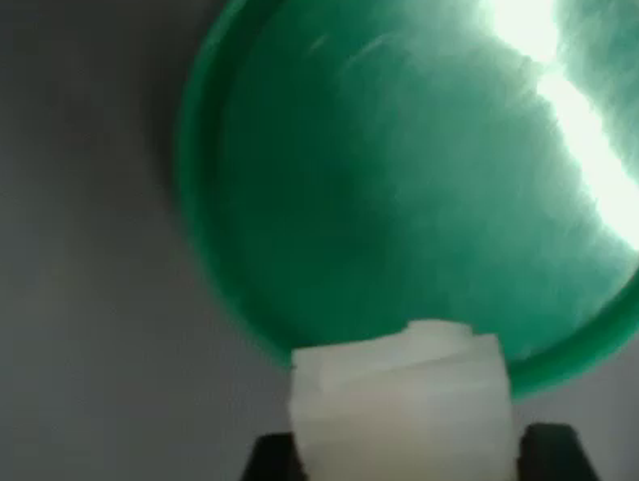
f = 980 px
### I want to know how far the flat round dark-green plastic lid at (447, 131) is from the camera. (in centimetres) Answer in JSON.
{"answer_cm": 14.8}

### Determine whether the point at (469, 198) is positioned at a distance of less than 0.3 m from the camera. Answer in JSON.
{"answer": true}

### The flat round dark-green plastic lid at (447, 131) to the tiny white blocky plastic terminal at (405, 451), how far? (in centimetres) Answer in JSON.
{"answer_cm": 5.2}

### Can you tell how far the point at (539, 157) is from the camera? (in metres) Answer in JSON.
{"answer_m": 0.150}

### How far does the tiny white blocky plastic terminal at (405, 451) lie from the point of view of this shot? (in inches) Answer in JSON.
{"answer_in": 4.7}

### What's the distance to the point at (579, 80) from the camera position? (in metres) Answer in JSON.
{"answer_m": 0.145}

